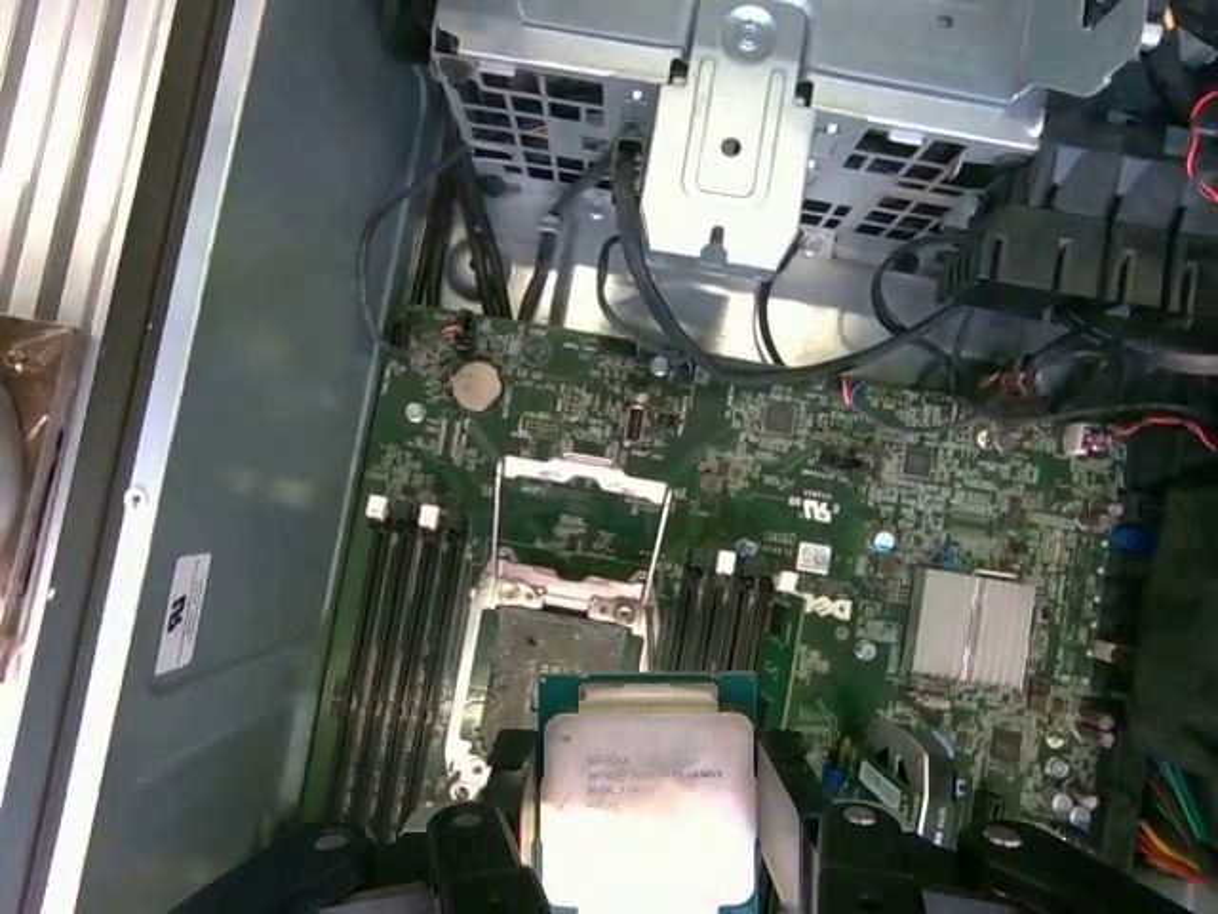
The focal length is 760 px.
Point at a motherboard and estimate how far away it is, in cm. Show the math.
Location: (581, 505)
Opposite edges: (345, 563), (1090, 678)
Apparent size = √((1090 - 345)² + (678 - 563)²) = 754 px
True size ≈ 30.2 cm
Distance = focal length × true size / apparent size = 760 × 30.2 / 754 = 30.4 cm
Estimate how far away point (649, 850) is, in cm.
15.0
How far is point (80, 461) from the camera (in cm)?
15.6
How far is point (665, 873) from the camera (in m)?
0.150
